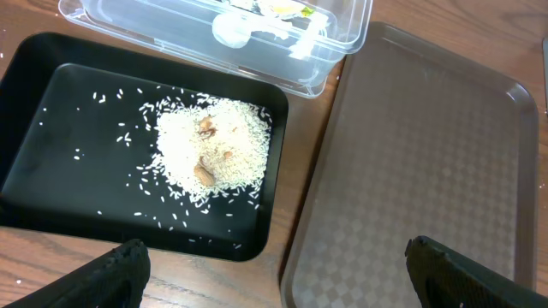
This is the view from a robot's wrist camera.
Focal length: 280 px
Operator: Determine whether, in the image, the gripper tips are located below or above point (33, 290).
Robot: Above
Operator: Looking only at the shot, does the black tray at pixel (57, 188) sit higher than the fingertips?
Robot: Yes
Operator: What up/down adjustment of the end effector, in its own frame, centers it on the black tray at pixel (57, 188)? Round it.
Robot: Down by 0.08 meters
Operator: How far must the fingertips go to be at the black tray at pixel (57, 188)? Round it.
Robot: Roughly 0.28 meters
